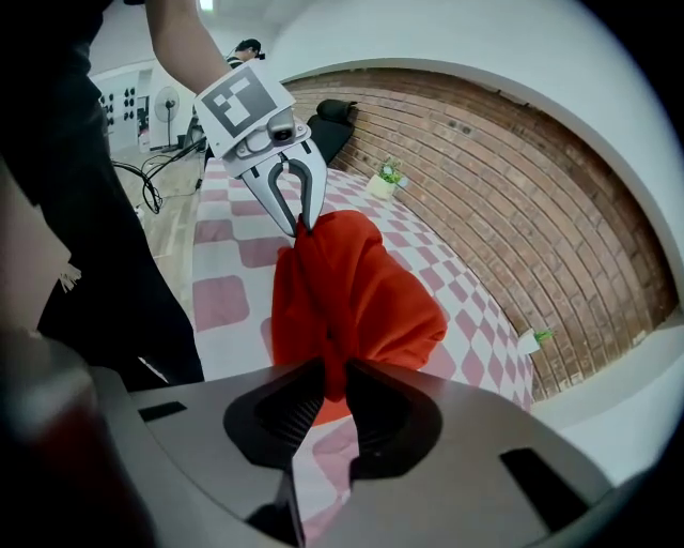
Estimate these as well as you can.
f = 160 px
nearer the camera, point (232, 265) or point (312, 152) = Point (312, 152)
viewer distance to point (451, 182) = 52.8 centimeters
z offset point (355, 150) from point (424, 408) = 83.4 centimeters
